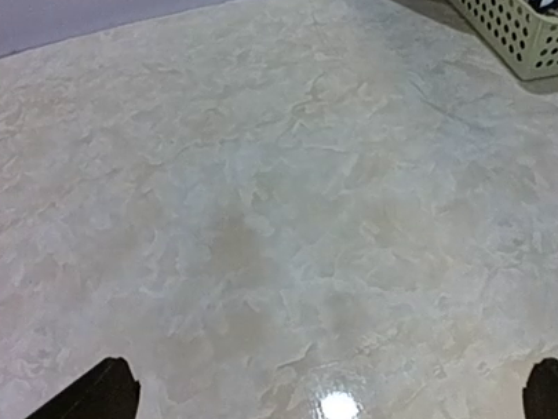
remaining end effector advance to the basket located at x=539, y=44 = 351 mm
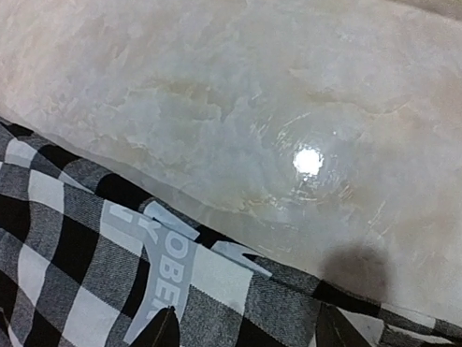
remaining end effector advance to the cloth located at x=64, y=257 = 77 mm
